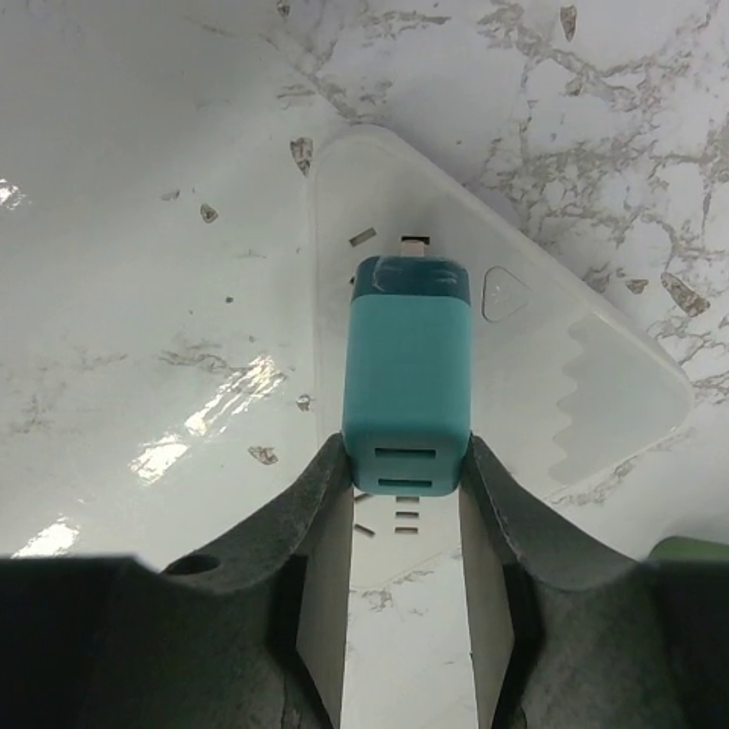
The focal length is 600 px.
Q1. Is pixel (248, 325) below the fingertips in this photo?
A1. No.

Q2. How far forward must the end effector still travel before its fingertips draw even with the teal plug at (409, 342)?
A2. 18 millimetres or so.

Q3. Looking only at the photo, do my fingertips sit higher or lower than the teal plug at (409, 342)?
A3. The fingertips are lower in the photo.

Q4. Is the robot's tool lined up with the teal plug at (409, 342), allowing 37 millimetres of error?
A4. Yes

